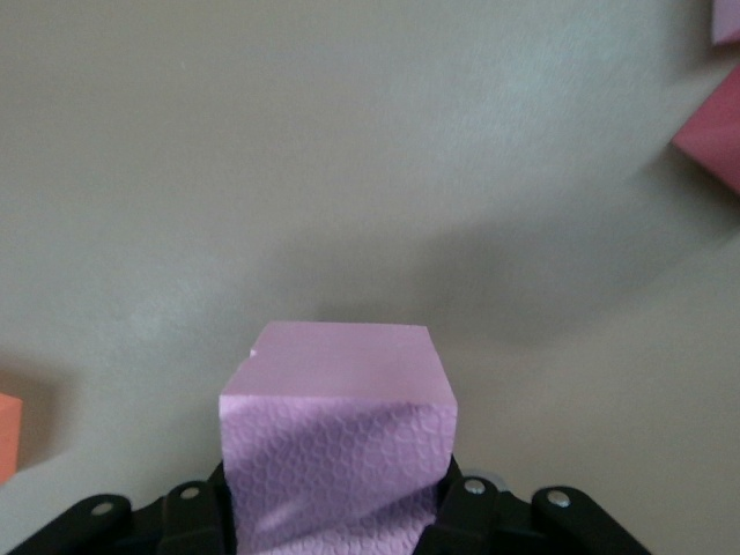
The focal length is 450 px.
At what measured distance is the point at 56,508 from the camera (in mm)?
319

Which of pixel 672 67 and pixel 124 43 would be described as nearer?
pixel 672 67

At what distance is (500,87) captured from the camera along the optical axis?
0.233m

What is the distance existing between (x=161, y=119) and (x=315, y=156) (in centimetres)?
9.4

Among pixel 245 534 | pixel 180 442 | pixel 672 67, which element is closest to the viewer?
pixel 245 534

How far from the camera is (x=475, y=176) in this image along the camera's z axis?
0.242 m

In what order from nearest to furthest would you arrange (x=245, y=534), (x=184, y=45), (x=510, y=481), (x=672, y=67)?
(x=245, y=534) → (x=672, y=67) → (x=184, y=45) → (x=510, y=481)

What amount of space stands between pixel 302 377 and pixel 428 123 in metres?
0.168

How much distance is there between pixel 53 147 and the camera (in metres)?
0.270

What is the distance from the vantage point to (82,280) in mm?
284

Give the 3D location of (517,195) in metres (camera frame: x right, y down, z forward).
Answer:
(0.078, -0.045, 0.241)

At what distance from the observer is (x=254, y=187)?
0.259 m

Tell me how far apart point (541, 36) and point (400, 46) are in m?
0.072

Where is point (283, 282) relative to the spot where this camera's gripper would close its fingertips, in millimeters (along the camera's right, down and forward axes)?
(-42, -58, 103)

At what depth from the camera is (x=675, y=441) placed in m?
0.255

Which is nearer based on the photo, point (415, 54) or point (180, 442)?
point (415, 54)

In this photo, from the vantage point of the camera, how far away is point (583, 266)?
0.243 m

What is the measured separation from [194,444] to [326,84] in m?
0.241

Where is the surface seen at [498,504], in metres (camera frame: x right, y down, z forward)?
(0.032, 0.056, 0.111)

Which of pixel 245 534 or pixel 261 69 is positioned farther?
pixel 261 69

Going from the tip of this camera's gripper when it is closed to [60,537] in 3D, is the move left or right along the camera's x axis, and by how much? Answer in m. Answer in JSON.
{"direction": "left", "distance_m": 0.055}

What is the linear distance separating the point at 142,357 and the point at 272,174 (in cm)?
14.8

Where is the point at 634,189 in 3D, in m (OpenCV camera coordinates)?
(0.137, -0.047, 0.233)

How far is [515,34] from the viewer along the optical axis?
0.227 m

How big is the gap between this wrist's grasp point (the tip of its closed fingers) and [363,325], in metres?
0.043

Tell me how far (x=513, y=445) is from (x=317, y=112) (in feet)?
0.738

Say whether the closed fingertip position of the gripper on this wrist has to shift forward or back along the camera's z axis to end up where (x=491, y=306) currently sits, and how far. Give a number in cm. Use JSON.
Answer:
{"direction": "forward", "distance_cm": 9.0}
